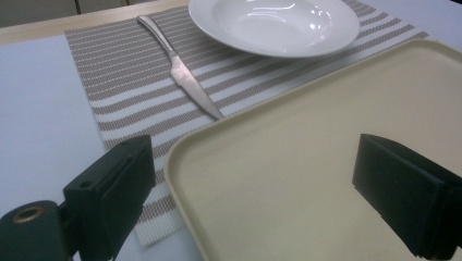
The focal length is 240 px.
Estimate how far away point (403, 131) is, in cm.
22.1
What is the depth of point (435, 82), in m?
0.27
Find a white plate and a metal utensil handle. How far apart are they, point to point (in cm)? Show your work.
White plate: at (279, 28), depth ≈ 31.9 cm
Metal utensil handle: at (143, 19), depth ≈ 32.0 cm
Difference across the image ≈ 18.6 cm
Depth difference = 32.0 - 31.9 = 0.1 cm
Total distance = sqrt(difference across the image^2 + depth difference^2) = sqrt(18.6^2 + 0.1^2) = 18.6 cm
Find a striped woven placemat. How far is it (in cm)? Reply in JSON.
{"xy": [140, 104], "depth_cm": 22.5}
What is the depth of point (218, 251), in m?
0.15
